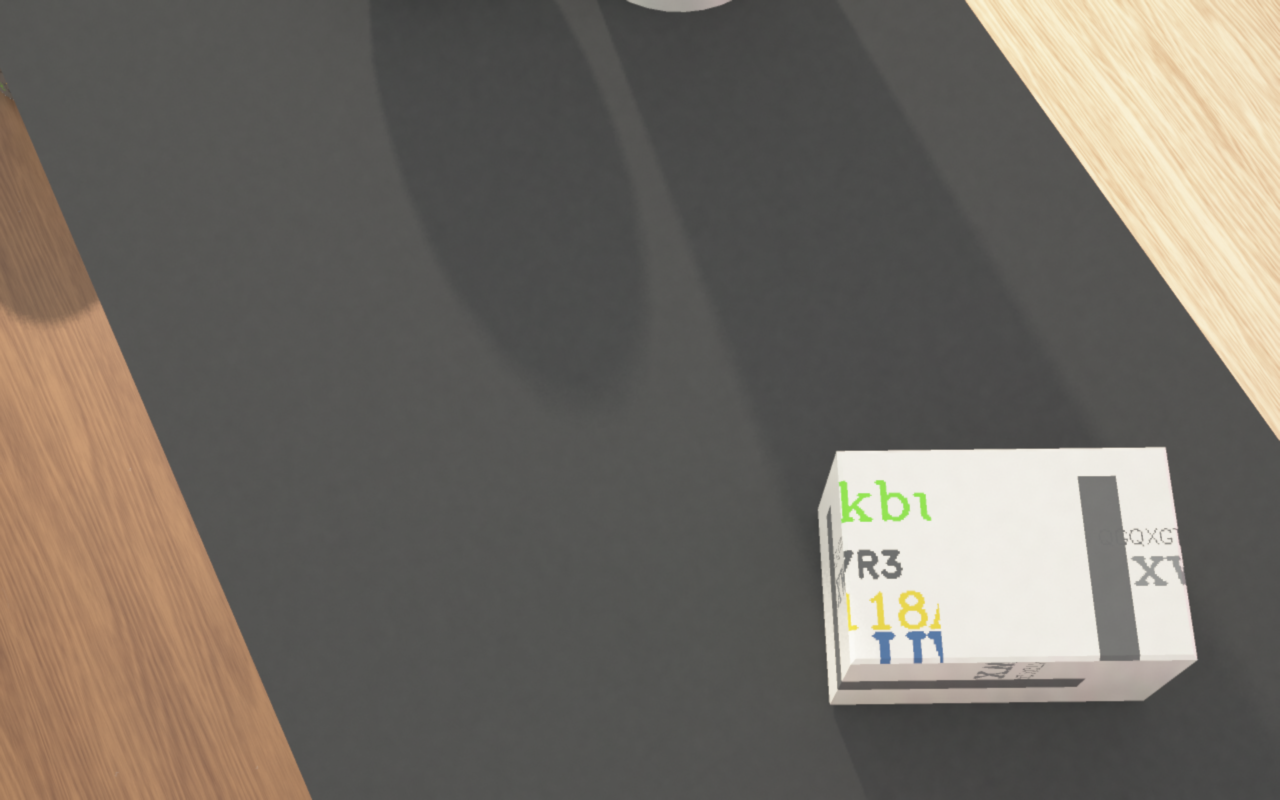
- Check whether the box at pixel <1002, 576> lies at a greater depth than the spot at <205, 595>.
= no
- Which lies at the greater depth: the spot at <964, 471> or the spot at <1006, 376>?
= spot at <1006, 376>
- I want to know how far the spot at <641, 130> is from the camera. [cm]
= 36.4
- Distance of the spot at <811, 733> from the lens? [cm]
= 31.2
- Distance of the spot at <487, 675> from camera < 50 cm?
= yes
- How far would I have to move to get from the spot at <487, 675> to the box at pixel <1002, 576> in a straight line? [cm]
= 10.1
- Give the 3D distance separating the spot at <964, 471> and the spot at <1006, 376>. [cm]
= 5.1
